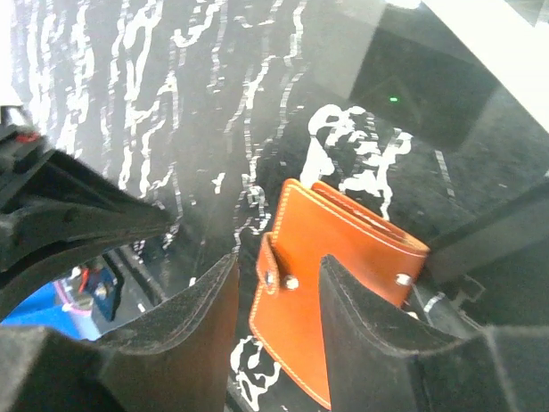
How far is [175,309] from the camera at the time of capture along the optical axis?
0.296 feet

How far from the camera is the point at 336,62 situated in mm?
191

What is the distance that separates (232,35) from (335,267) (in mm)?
176

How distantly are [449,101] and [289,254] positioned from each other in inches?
4.24

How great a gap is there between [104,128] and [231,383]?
265mm

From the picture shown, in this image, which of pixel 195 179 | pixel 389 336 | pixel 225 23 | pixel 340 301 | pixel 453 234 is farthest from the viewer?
pixel 195 179

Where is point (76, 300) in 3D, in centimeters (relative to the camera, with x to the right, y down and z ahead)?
(-25.9, 12.3, 50.4)

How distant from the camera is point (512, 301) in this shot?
14.9cm

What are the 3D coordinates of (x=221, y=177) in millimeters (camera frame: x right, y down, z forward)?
(-36, -19, 266)

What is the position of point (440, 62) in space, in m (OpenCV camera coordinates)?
(0.068, -0.059, 0.157)

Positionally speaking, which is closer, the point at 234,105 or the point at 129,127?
the point at 234,105

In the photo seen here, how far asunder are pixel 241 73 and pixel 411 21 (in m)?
0.110

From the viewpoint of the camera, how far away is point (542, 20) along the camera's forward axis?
13.2 cm

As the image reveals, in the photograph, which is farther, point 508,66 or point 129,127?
point 129,127

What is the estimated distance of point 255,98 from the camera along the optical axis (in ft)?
0.766

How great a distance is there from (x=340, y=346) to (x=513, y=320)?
0.102m

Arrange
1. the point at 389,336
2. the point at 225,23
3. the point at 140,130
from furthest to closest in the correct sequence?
the point at 140,130
the point at 225,23
the point at 389,336

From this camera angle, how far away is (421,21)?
0.160 meters

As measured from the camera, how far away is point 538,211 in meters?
0.139

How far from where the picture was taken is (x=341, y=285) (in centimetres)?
10.7

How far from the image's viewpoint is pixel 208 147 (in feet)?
0.889

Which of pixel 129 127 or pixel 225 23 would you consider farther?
pixel 129 127

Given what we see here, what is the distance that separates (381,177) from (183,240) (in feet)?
0.600
